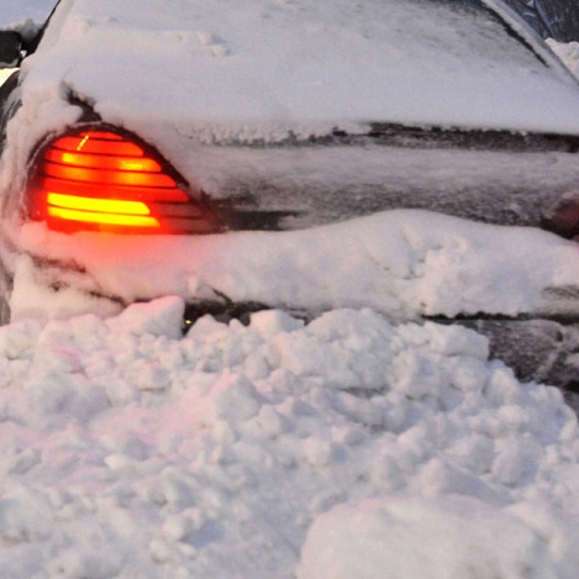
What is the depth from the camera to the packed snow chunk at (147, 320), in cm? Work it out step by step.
Edges: (109, 320), (181, 330)
Physical span across the line of sight ≈ 17.8 cm
Span in pixels = √((181 - 109)² + (330 - 320)²) = 73 px
Focal length ≈ 970 px
Depth = focal length · physical span / span in pixels = 970 · 17.8 / 73 = 236.5 cm
